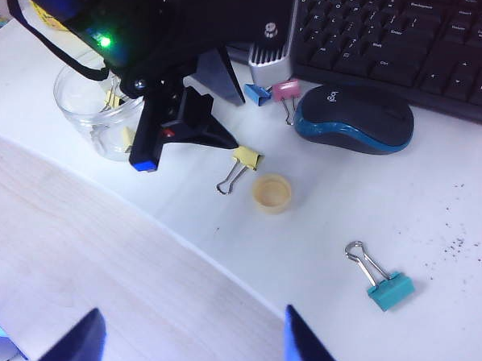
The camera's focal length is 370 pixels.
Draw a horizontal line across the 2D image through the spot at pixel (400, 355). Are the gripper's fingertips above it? Yes.
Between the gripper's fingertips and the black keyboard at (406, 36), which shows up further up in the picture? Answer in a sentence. In the picture, the black keyboard at (406, 36) appears further up.
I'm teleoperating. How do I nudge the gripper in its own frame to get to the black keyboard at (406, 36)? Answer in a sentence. Move the gripper 16.5 cm right, 0.8 cm up and 29.7 cm forward.
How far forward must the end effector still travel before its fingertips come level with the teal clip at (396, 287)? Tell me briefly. That'd be 10.5 cm.
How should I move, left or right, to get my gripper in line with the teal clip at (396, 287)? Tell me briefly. Easy: right.
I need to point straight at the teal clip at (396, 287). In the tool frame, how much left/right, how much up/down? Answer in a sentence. It's 11.5 cm right and 11.0 cm down in the gripper's frame.
